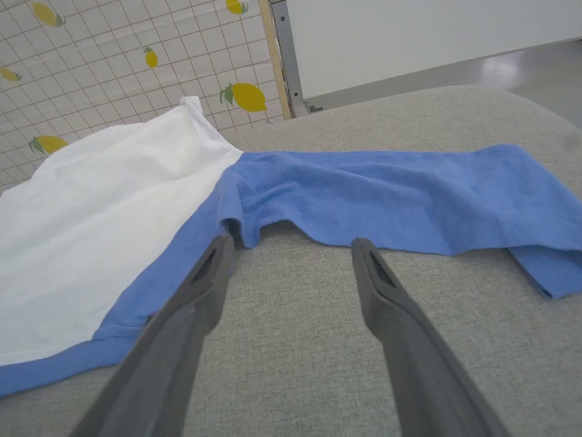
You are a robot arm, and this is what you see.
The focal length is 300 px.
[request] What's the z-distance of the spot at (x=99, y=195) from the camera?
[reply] I'd estimate 26.6 cm.
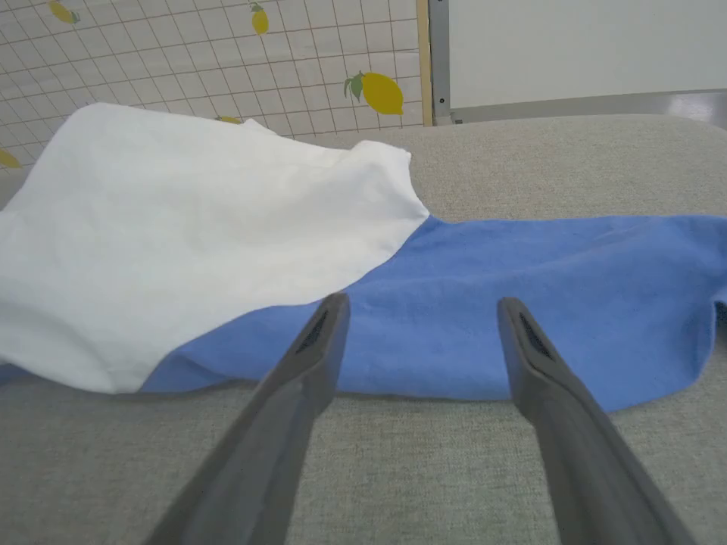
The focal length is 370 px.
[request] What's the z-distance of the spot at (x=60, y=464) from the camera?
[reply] I'd estimate 15.9 cm.
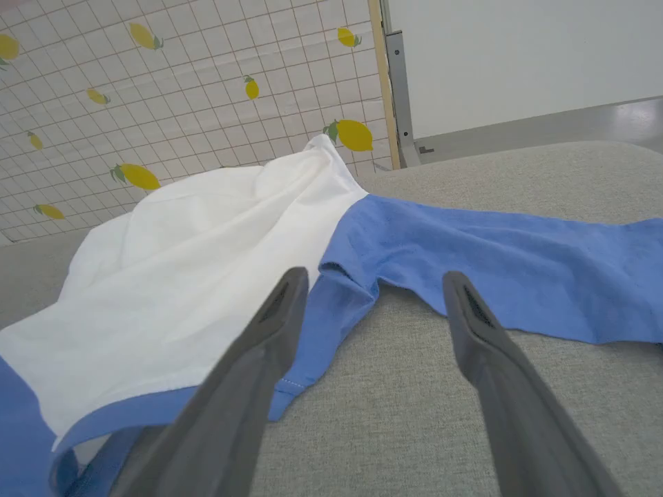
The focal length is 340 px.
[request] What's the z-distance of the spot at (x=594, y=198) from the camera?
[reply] I'd estimate 27.4 cm.
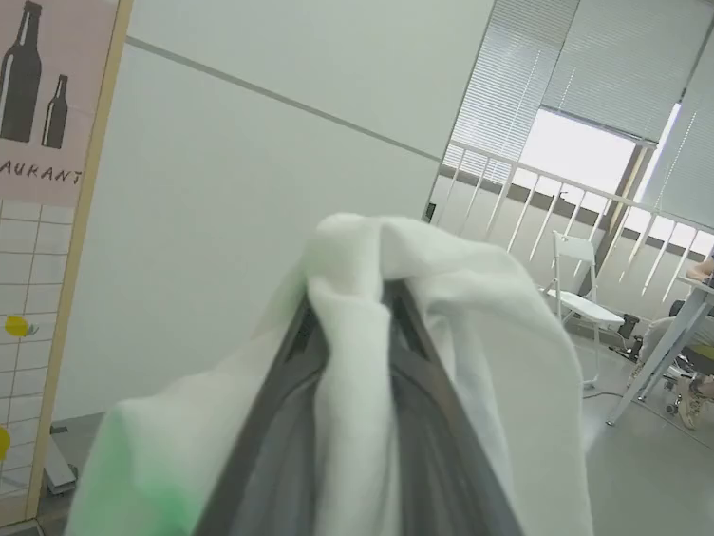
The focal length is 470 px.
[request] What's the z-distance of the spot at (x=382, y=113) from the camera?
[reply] I'd estimate 134.7 cm.
